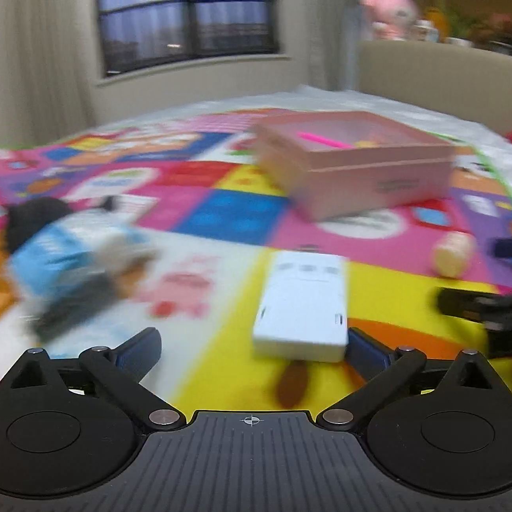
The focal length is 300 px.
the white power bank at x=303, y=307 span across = 0.04 metres
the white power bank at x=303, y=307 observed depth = 0.14 metres
